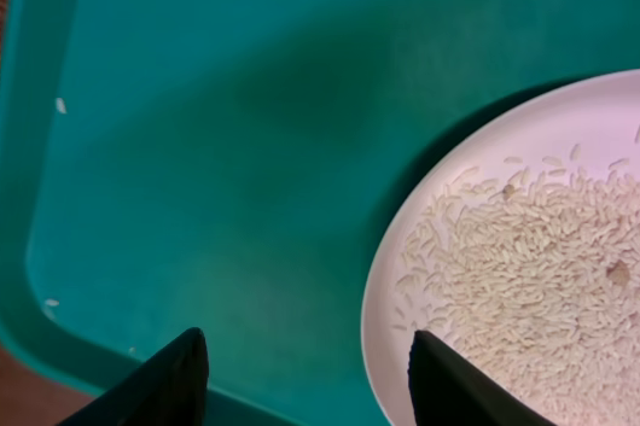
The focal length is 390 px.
The distance separating the large white plate at pixel (591, 114) from the fingertips is 5.2 inches.
Straight-line range from the fingertips to the rice at pixel (560, 287): 4.7 inches.
